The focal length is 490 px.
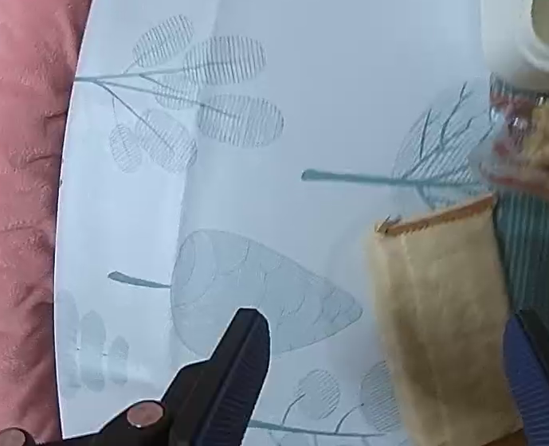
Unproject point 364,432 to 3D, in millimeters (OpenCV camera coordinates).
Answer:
(39, 101, 218)

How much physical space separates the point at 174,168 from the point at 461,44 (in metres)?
0.147

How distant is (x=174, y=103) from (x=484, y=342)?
178 millimetres

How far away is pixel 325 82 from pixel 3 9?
0.353m

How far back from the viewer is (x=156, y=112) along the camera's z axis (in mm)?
225

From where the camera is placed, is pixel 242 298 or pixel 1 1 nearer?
pixel 242 298

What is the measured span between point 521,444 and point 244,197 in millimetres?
180

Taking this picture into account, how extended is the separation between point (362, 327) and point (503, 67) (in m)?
0.133

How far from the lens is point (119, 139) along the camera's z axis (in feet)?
0.746

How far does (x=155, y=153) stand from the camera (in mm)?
226

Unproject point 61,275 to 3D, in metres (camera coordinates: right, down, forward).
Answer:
(-0.109, 0.027, 0.232)

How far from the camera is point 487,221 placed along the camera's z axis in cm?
20.0

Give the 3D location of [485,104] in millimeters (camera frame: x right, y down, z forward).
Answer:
(97, -56, 209)

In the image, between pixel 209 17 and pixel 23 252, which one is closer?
pixel 209 17

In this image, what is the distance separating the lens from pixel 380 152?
0.705 ft

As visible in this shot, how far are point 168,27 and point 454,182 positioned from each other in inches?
6.16

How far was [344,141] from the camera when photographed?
0.710 ft

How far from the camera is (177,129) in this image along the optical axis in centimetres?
22.4

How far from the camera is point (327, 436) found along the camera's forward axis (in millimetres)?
220

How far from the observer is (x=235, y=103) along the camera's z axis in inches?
8.71

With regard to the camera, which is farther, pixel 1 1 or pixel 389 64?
pixel 1 1
